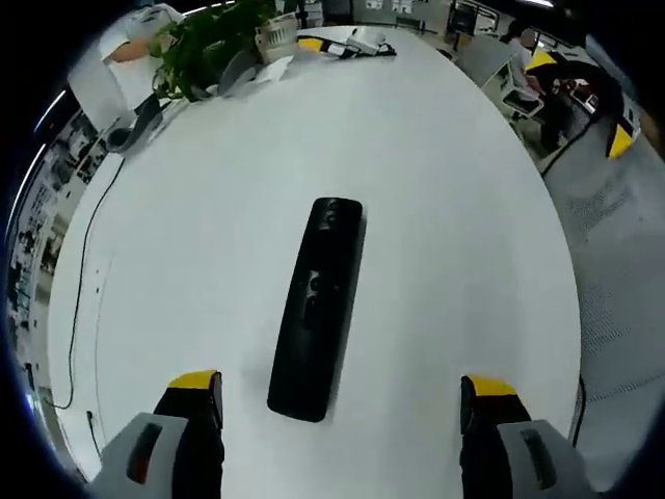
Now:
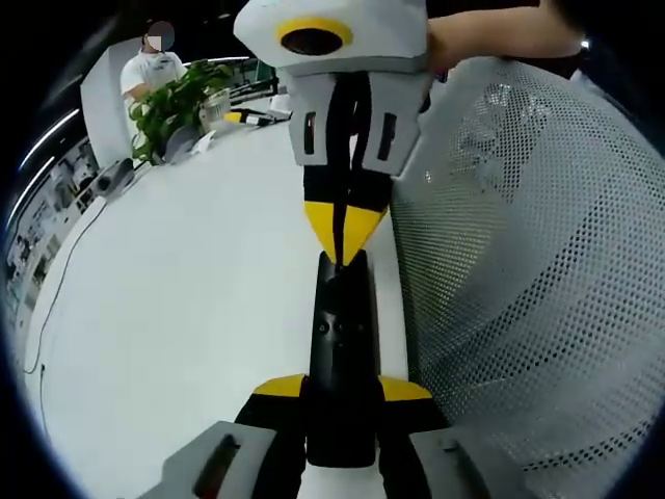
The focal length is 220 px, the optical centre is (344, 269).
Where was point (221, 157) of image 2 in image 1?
[322, 89]
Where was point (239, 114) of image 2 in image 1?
[319, 41]
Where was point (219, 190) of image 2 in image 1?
[375, 139]
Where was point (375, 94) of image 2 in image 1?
moved
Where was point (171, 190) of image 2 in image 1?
[262, 129]
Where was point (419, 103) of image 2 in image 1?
moved
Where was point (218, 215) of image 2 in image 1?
[412, 183]
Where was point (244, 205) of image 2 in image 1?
[440, 174]
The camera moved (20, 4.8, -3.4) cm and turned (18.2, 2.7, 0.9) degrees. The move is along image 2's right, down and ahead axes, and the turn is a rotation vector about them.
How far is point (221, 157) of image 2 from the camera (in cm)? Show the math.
Same point in image 1: (322, 89)
Lens distortion: too large to triangulate
Depth by eye ≈ 35.5 cm
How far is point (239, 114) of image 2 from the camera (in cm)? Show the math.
Same point in image 1: (319, 41)
Lens distortion: too large to triangulate
Depth by eye ≈ 41.3 cm
